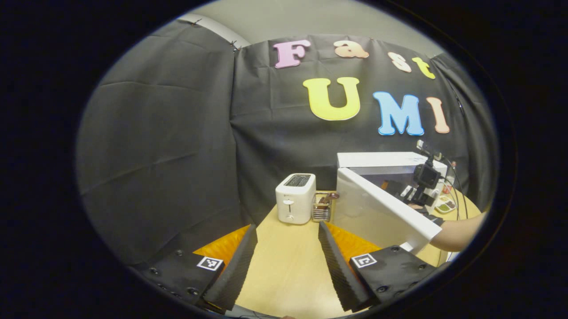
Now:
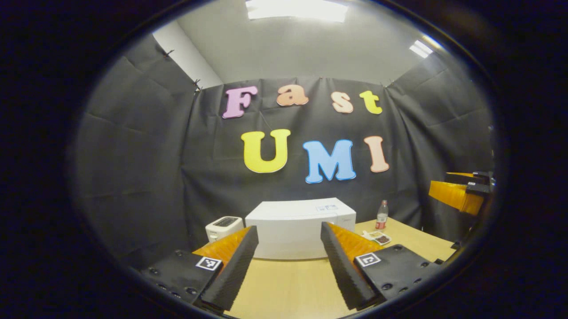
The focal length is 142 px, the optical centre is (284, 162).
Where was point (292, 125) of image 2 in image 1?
[358, 75]
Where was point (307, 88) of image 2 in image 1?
[363, 45]
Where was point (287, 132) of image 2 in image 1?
[356, 80]
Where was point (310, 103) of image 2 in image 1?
[371, 58]
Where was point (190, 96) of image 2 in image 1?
[230, 54]
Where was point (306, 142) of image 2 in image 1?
[376, 92]
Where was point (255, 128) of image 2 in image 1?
[317, 76]
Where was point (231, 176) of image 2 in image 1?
[294, 126]
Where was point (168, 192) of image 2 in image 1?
[218, 151]
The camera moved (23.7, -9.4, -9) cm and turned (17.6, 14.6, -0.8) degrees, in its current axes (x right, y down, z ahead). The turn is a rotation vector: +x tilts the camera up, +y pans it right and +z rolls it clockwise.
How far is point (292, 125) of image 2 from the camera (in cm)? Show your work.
Match in image 1: (358, 75)
Lens distortion: too large to triangulate
Depth ≈ 105.0 cm
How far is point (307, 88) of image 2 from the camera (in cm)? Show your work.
Match in image 1: (363, 45)
Lens distortion: too large to triangulate
Depth ≈ 112.3 cm
